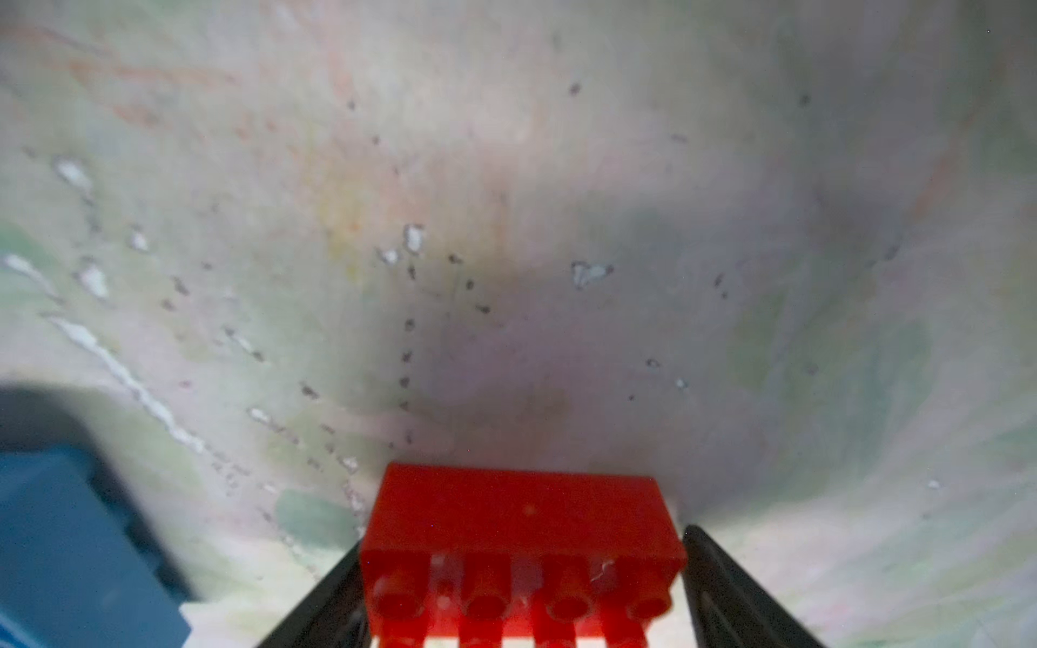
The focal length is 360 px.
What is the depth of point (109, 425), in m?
0.072
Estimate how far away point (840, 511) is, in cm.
10.0
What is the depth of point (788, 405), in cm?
8.0
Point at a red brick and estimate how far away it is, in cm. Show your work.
Location: (522, 506)
Opposite edges: (358, 555), (687, 555)
Apparent span = 687 - 358 = 329 px
Actual span ~ 6.6 cm
Depth = focal length * actual span / apparent span = 360 * 6.6 / 329 = 7.2 cm
